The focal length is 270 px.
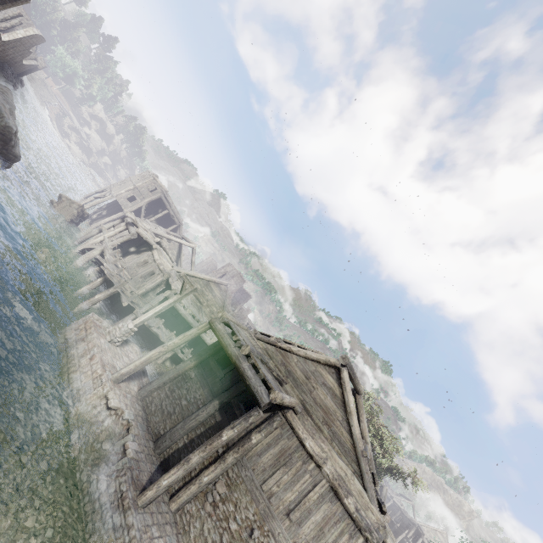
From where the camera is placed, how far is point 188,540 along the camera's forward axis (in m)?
9.35

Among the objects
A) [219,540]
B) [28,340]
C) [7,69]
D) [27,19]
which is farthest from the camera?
[27,19]

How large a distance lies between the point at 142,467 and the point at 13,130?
21.0 metres

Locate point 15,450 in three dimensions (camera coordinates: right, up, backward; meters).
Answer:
(-6.90, -4.84, -7.33)

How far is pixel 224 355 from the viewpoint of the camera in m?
13.6

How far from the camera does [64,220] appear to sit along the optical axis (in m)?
24.1

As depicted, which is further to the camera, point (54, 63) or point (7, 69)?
point (54, 63)

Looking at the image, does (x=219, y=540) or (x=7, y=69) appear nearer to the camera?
(x=219, y=540)

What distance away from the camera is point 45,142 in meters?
41.2

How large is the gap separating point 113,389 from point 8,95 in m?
22.4

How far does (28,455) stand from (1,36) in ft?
140

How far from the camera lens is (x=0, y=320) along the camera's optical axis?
32.4 feet

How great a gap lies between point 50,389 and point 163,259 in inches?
526

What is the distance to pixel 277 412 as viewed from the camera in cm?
1120

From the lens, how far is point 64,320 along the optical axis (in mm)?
13906

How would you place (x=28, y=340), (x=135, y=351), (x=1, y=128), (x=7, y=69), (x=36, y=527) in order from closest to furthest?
(x=36, y=527)
(x=28, y=340)
(x=135, y=351)
(x=1, y=128)
(x=7, y=69)

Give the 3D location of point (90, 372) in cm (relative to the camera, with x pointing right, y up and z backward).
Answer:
(-734, -411, -1101)

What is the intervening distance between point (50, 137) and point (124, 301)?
162ft

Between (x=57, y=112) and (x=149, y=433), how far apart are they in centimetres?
8719

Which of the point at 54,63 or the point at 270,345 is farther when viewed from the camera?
the point at 54,63

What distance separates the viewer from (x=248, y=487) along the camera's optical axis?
9.95m

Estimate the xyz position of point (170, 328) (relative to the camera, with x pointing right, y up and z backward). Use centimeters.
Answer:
(-836, -472, -2238)

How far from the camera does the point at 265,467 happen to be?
1028 cm
